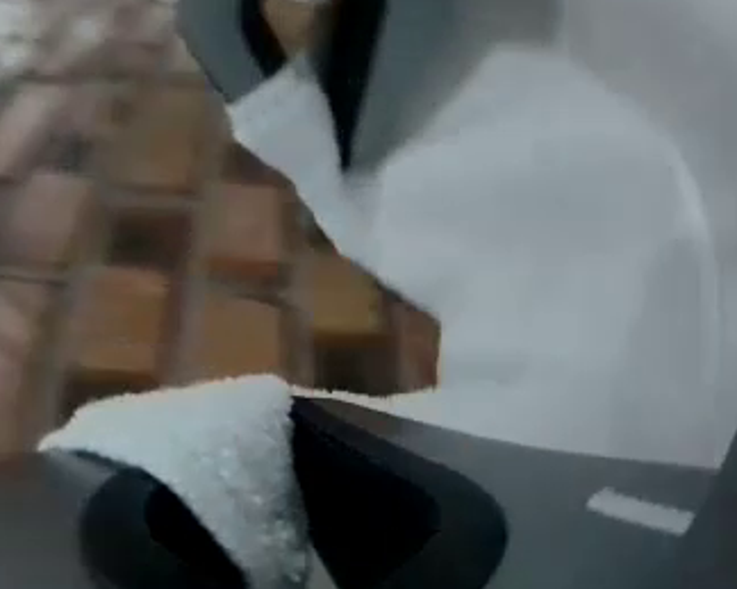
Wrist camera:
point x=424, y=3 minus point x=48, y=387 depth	-0.023 metres
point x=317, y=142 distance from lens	0.128 metres
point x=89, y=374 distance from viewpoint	0.130 metres
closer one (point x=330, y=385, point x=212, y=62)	point x=212, y=62
